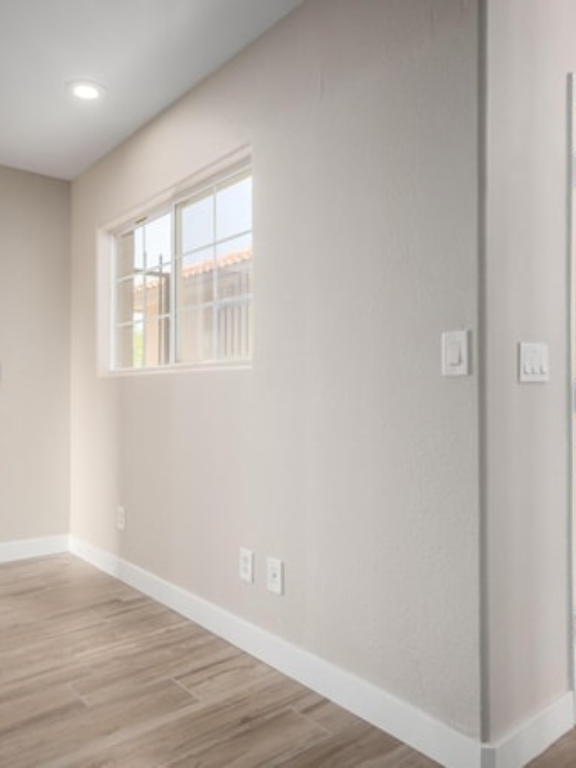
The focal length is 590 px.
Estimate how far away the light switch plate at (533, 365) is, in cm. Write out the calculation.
Endpoints: (533, 342), (533, 382)
Real size ≈ 11.8 cm
Size in pixels = 382 - 342 = 40 px
Depth = focal length * real size / size in pixels = 590 * 11.8 / 40 = 174.1 cm
